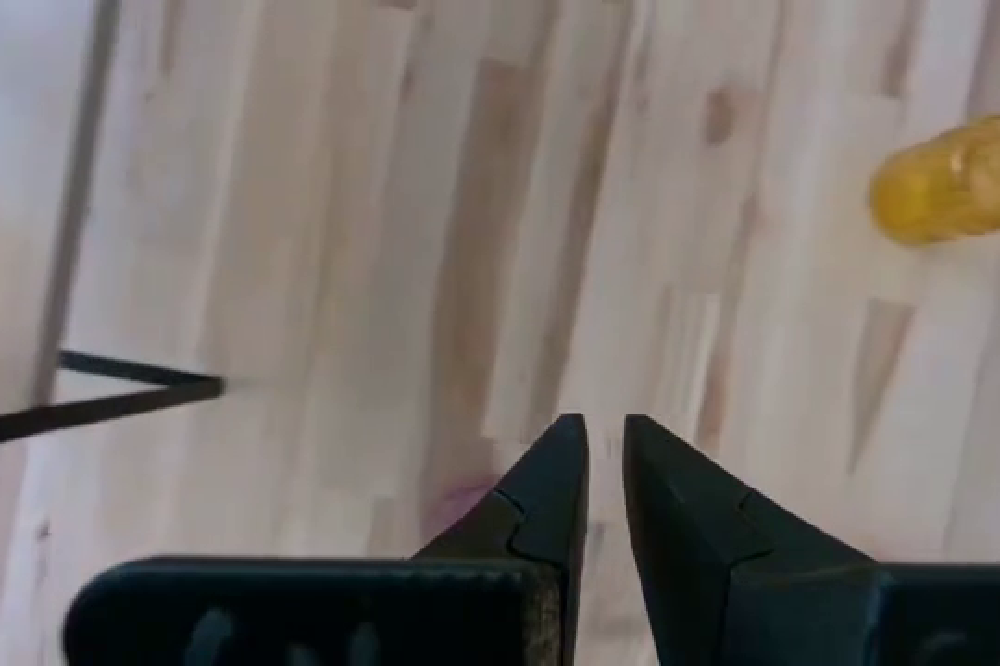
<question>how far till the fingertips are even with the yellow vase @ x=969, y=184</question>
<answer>The yellow vase @ x=969, y=184: 21.4 centimeters.</answer>
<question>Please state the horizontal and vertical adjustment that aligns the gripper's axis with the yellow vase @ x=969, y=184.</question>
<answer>Shift 19.9 centimeters to the right and 2.6 centimeters up.</answer>
